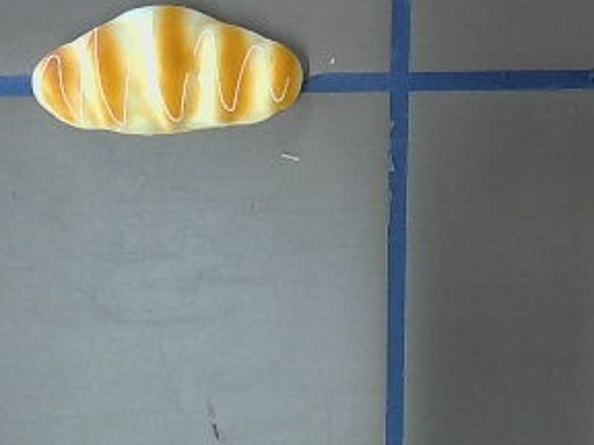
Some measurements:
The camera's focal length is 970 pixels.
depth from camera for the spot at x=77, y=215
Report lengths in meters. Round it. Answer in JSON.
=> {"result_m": 0.53}
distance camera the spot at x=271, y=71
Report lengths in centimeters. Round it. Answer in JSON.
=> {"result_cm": 50}
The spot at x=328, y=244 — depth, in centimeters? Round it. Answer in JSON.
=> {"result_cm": 53}
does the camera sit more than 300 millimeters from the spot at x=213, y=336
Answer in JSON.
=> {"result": true}
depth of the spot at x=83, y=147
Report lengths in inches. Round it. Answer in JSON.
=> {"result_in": 21}
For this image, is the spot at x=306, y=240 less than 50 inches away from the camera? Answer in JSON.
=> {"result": true}
